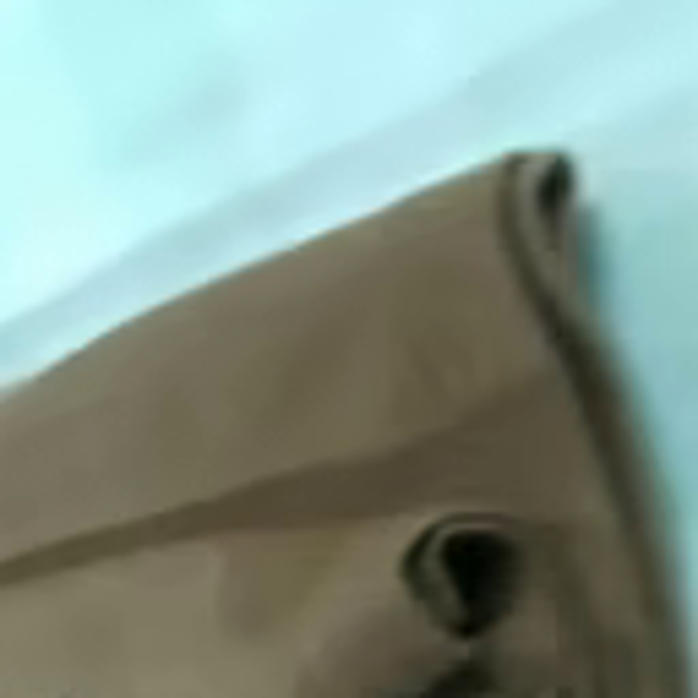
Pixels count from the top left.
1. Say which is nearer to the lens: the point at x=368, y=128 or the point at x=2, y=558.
The point at x=368, y=128 is the nearer one.
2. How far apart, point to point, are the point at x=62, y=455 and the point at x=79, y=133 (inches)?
Approximately 2.6 inches.
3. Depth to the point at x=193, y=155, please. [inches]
8.9 inches from the camera.
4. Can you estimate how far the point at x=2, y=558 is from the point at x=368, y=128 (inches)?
Estimated: 5.4 inches.
